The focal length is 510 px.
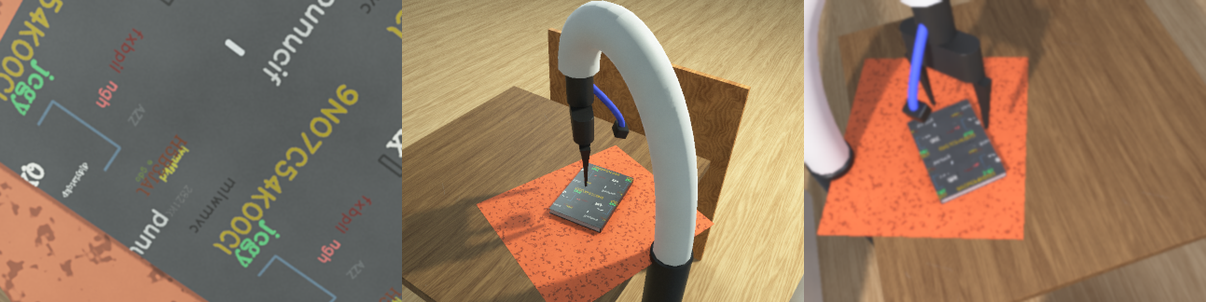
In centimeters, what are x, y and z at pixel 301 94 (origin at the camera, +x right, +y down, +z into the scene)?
(3.3, -1.9, 16.4)

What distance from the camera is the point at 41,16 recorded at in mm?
170

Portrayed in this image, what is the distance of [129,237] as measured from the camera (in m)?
0.189

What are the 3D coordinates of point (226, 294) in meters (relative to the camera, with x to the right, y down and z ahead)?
(0.010, 0.053, 0.190)

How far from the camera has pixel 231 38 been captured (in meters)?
0.162

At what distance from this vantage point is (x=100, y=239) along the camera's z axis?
0.209 metres

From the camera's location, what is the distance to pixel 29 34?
17.2cm

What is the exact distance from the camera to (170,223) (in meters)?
0.185

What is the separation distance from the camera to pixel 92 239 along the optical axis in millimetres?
209

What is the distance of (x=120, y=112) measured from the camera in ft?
0.575

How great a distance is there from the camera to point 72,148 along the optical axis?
0.597 ft
